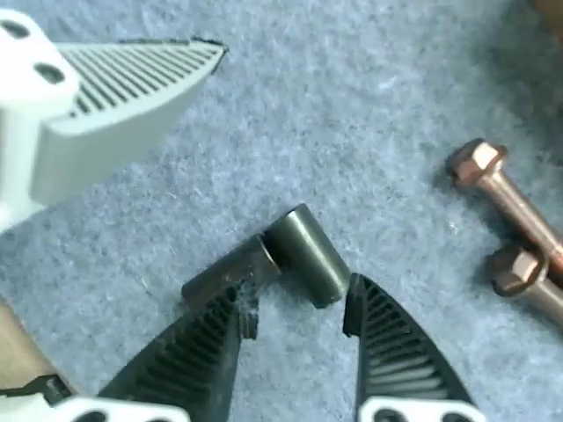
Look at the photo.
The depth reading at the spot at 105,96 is 0.080m.
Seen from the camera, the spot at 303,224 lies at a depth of 0.136m.
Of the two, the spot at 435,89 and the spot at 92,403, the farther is the spot at 435,89.
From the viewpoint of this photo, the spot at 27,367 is 0.157m away.
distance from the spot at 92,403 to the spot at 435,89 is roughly 0.140m
